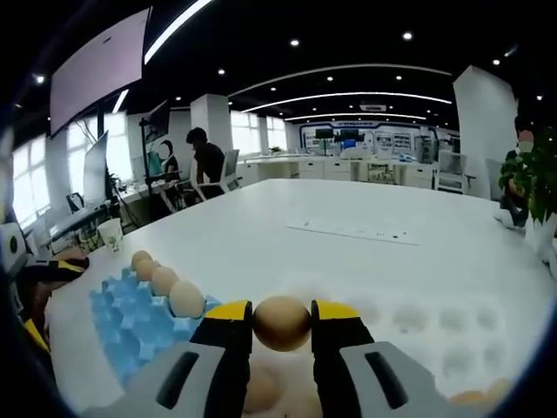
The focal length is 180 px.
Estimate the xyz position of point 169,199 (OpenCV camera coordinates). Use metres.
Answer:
(-1.349, -0.195, 1.919)

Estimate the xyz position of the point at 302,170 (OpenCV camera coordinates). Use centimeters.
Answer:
(31.8, -68.9, 269.9)

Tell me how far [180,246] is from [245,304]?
1.095ft

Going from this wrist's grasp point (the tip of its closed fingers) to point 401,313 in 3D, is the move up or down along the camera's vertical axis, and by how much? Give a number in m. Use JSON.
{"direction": "down", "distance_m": 0.037}

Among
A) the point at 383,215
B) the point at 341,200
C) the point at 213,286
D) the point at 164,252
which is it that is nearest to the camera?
the point at 213,286

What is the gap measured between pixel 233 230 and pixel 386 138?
6.625 metres

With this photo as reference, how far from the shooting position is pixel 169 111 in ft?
3.995

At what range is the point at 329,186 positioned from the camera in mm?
778

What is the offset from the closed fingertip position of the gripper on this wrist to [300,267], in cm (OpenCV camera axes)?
(1.8, 2.4, 14.5)

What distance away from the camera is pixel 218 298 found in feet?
0.713

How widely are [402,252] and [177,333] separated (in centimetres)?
34.5

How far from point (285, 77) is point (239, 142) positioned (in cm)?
271.6

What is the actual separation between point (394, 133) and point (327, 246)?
6674 mm

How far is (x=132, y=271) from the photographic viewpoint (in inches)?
8.00

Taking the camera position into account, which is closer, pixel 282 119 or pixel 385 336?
pixel 385 336

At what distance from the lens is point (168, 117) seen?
123.2cm

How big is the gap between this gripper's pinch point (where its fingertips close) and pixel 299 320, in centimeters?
3.7

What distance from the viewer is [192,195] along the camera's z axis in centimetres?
193.6

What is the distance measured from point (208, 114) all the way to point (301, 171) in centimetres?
272.1

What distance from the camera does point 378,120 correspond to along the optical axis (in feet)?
16.596

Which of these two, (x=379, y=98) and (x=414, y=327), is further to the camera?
(x=379, y=98)

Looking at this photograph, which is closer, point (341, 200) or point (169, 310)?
point (169, 310)

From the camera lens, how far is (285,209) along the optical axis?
539mm

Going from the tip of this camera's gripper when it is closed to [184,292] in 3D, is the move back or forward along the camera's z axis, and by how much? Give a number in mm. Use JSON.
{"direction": "forward", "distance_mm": 28}

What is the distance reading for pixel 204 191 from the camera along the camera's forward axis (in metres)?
1.872

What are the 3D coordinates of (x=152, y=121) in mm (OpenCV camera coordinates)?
(-1245, -917, 1283)

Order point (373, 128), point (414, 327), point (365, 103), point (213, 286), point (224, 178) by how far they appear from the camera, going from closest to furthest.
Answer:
point (414, 327) < point (213, 286) < point (224, 178) < point (365, 103) < point (373, 128)
